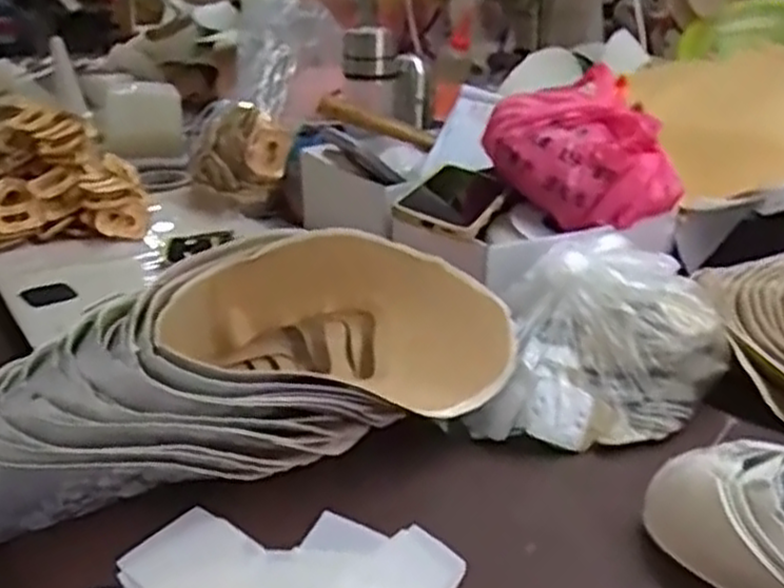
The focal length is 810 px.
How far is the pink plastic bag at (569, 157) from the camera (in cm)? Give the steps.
Edge pixels: (505, 180), (660, 123)
Real span ≈ 16.1 cm
Apparent span = √((660 − 505)² + (180 − 123)²) = 165 px
Depth = focal length × real span ÷ apparent span = 810 × 16.1 ÷ 165 = 79.0 cm
